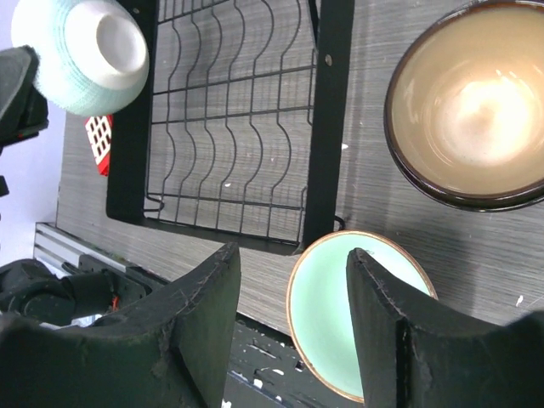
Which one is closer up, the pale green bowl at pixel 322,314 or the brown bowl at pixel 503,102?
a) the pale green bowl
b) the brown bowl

b

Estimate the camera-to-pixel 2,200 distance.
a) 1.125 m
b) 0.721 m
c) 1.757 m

b

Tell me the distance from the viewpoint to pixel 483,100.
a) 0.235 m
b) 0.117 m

a

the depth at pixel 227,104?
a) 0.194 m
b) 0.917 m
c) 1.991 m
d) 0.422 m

d

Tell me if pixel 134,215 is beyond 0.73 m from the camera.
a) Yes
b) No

b

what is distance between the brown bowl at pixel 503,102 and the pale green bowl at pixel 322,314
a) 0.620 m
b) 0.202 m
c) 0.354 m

b

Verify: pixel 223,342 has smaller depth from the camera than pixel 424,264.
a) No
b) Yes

b

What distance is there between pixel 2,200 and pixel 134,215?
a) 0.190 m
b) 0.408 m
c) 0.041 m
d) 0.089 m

b

